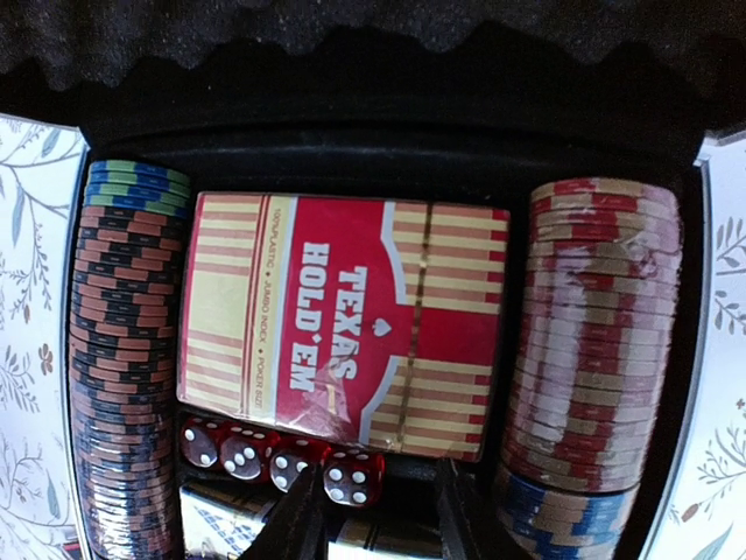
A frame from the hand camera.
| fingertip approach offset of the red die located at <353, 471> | 0.3 inches |
